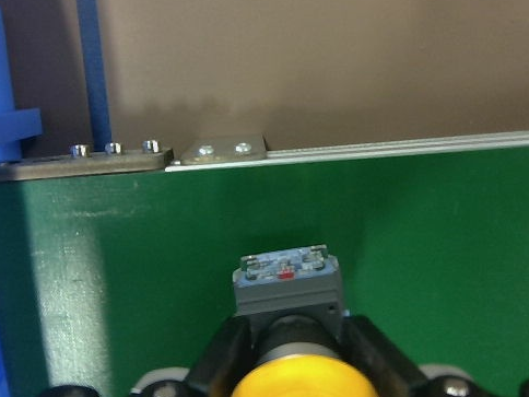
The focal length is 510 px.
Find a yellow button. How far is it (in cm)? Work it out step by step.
Pixel: (296, 387)
Opposite edges: (235, 388), (373, 388)
Apparent size = 373 - 235 = 138 px
Physical size: about 3.2 cm
Depth = focal length * physical size / apparent size = 510 * 3.2 / 138 = 11.8 cm
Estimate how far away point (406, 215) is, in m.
0.198
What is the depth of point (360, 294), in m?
0.203
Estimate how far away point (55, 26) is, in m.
0.256
